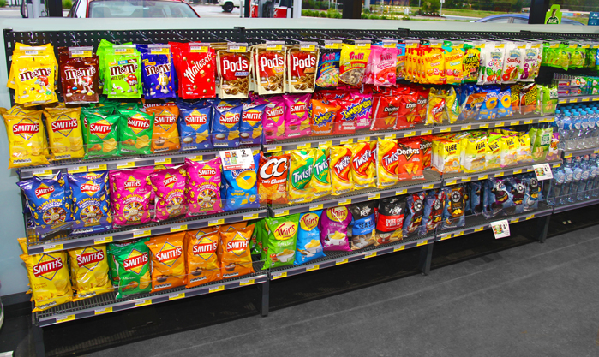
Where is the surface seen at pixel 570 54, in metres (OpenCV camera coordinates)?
(2.45, -1.12, 3.96)

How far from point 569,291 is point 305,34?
2.96 metres

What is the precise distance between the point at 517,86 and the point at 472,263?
1633 mm

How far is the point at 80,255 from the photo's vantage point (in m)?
2.63

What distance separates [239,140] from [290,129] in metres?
0.37

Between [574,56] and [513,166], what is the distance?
1.15 meters

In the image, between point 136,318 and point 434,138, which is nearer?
point 136,318

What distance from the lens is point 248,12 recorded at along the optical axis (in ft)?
28.7

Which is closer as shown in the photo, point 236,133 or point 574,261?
point 236,133

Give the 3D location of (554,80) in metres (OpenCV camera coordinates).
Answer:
(2.48, -0.96, 4.27)

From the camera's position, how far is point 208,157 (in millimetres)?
2814

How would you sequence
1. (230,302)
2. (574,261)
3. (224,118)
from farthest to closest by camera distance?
1. (574,261)
2. (230,302)
3. (224,118)

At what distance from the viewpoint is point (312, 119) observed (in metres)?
3.13

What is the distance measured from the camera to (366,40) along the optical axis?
121 inches

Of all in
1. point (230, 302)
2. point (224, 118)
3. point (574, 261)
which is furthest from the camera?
point (574, 261)

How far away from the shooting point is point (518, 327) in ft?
10.3

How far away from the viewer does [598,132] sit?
4.60 metres

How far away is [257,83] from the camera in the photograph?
2.82m

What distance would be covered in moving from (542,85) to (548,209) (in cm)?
119

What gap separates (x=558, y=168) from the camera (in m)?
4.44

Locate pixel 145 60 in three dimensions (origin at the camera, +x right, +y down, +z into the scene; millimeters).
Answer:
(-887, -680, 2521)

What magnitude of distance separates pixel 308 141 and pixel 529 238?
2.82 meters

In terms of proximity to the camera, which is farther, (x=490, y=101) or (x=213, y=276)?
(x=490, y=101)
